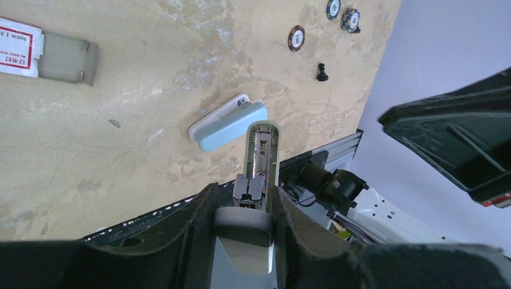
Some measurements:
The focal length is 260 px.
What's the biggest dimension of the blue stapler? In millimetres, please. around 105 millimetres
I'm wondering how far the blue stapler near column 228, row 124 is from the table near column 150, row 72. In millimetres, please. around 110 millimetres
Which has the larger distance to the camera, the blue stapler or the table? the blue stapler
